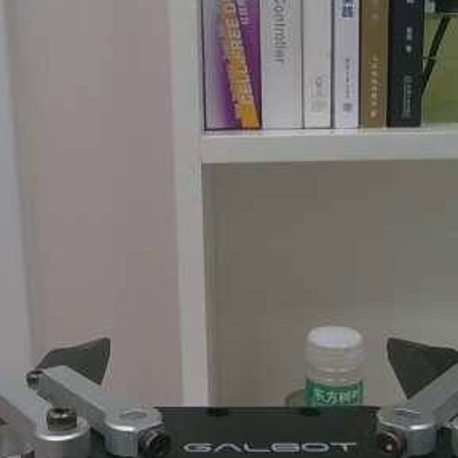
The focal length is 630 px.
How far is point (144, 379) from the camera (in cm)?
72.0
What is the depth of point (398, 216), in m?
0.672
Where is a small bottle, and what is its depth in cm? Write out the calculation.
Pixel: (334, 351)
Opposite edges: (307, 366), (363, 366)
Apparent span = 363 − 307 = 56 px
Real span ≈ 3.9 cm
Distance = focal length × real span ÷ apparent span = 630 × 3.9 ÷ 56 = 43.9 cm
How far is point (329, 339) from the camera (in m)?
0.442
